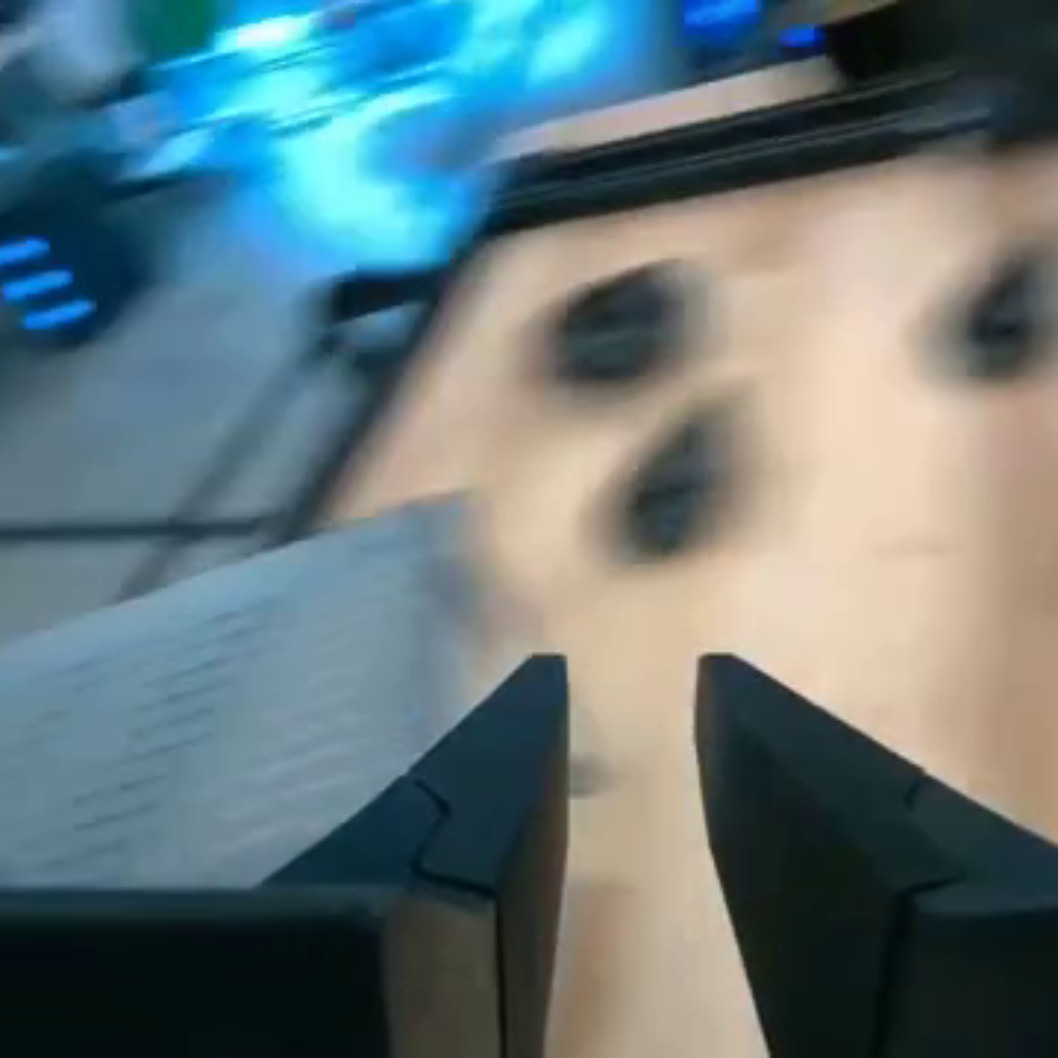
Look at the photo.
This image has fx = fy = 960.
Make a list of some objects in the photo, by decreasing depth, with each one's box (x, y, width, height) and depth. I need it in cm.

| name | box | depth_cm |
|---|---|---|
| round black object | [555, 262, 133, 123] | 51.9 |
| black plastic part | [620, 406, 112, 152] | 42.6 |

